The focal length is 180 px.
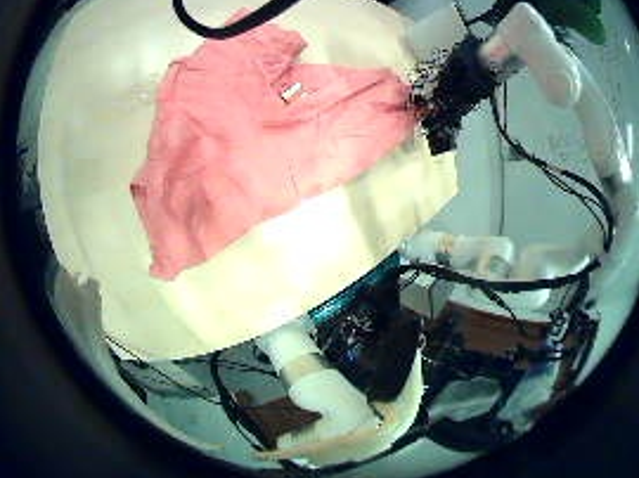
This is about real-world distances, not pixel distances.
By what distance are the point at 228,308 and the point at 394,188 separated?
433 millimetres

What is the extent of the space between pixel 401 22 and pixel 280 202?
726mm

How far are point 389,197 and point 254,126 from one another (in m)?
0.337

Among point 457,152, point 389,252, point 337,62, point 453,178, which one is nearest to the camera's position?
point 337,62

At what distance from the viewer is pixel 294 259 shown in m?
0.335

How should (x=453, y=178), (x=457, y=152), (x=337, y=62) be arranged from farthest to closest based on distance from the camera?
(x=457, y=152) > (x=453, y=178) > (x=337, y=62)

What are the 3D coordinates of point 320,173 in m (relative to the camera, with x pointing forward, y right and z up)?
(0.267, 0.001, 0.099)

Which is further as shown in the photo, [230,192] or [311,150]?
[311,150]

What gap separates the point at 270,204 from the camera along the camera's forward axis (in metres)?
0.237

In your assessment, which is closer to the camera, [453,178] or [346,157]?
[346,157]

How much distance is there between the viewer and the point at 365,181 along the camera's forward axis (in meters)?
0.361

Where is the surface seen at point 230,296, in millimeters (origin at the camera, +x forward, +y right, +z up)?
(301, -146, -107)

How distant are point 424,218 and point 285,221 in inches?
17.35

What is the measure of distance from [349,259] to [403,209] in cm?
20.2

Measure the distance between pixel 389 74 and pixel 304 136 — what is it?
0.289 meters

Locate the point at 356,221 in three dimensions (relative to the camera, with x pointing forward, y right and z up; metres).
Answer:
(0.378, 0.076, 0.035)

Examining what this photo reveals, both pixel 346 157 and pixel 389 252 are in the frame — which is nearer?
pixel 346 157

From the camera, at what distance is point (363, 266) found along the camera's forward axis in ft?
1.395

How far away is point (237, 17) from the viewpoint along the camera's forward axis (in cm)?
12.4

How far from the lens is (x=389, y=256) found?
530 millimetres

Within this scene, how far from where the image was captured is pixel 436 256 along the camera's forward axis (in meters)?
0.457

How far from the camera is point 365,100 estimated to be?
10.86 inches

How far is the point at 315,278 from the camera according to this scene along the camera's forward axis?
0.370m
